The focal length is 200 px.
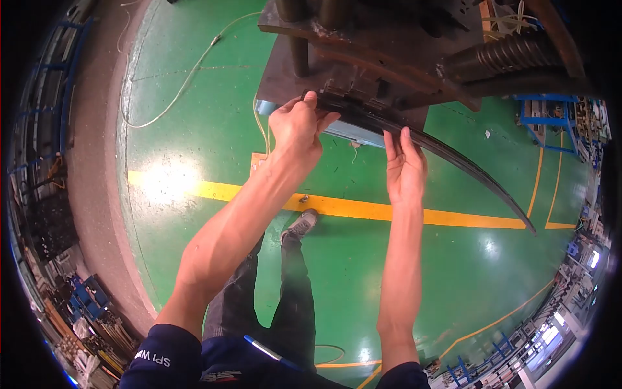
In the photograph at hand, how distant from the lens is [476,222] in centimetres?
109.7

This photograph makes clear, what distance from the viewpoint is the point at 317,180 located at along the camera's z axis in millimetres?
1084

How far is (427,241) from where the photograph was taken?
1204 millimetres

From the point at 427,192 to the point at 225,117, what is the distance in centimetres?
125.5

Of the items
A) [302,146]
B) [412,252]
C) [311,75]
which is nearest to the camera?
[302,146]

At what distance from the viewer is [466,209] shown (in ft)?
4.03

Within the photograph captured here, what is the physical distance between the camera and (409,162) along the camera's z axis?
28.6 cm

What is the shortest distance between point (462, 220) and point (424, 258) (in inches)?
15.92

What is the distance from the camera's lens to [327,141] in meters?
1.00

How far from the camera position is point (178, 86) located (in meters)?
0.86

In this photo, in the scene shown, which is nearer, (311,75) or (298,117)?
(298,117)

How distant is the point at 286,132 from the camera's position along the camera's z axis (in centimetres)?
22.2

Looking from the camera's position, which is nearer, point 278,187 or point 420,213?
point 278,187

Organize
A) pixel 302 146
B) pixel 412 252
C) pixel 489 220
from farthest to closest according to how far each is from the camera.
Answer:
pixel 489 220 → pixel 412 252 → pixel 302 146

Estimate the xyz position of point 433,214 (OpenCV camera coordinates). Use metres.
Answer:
(0.767, 0.162, 1.101)

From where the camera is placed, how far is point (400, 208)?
0.992 feet

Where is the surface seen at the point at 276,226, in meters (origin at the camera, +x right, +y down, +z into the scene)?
(-0.213, 0.213, 1.127)

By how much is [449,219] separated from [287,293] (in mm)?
1115

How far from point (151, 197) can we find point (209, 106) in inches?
28.69

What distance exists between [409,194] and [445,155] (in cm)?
12.8

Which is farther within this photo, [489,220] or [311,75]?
[489,220]

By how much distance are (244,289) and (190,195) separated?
821mm

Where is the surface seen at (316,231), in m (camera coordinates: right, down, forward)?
(0.021, 0.242, 1.151)
